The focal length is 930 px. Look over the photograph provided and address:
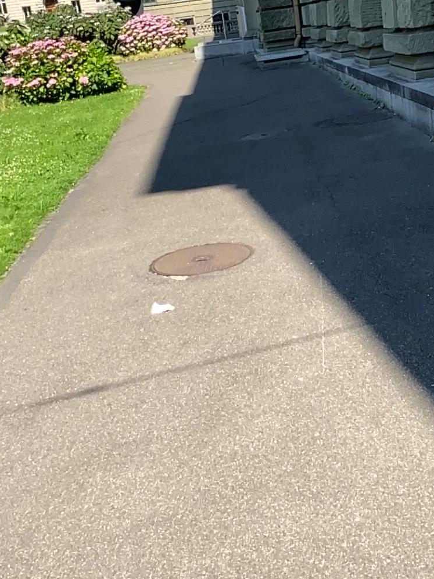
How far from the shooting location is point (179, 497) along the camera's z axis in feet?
9.99

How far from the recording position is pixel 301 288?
4.82 metres

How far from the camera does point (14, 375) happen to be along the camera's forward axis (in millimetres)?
4327

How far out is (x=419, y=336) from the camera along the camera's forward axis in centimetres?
396

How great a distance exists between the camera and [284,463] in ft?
10.3

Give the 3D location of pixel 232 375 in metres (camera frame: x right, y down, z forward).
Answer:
(0.06, 0.36, 3.93)

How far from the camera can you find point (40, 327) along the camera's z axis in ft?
16.0

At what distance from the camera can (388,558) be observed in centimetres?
253

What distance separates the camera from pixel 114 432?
11.8 feet

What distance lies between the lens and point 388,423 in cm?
328

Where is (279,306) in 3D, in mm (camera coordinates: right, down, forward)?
(314, 81, 4621)
